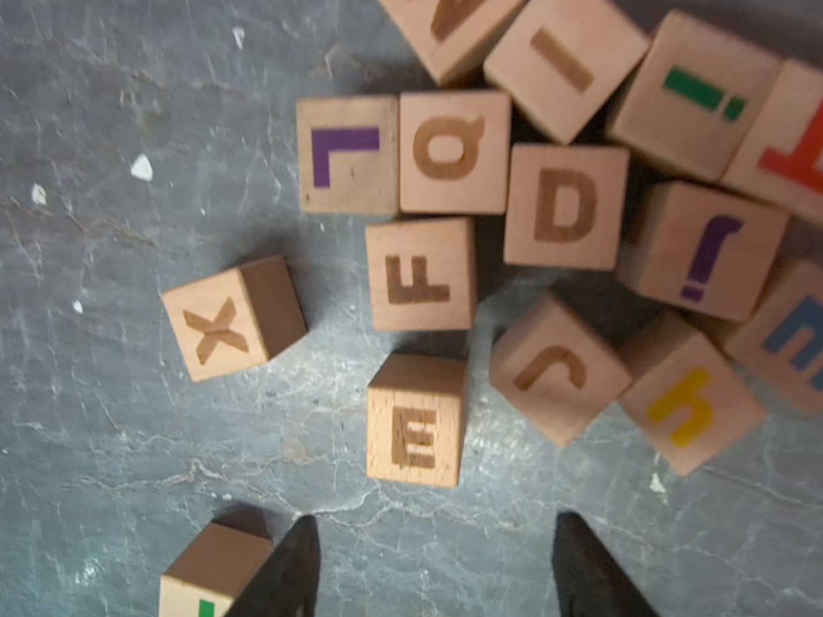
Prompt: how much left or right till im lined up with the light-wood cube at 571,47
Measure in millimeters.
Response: Right: 34 millimeters.

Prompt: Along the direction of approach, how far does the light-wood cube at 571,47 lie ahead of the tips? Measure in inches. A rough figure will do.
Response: 3 inches.

